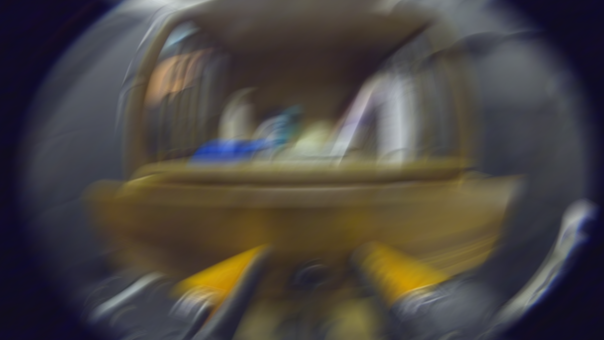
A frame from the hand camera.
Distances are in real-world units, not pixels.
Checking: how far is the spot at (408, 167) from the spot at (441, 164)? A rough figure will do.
10 cm
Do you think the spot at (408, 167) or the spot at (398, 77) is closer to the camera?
the spot at (408, 167)
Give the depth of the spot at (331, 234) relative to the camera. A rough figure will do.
14 cm
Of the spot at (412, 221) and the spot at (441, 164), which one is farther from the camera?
the spot at (441, 164)
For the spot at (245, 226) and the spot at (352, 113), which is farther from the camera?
the spot at (352, 113)
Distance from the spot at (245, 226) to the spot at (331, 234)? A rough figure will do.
7 cm
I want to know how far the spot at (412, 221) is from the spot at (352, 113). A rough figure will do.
34 cm
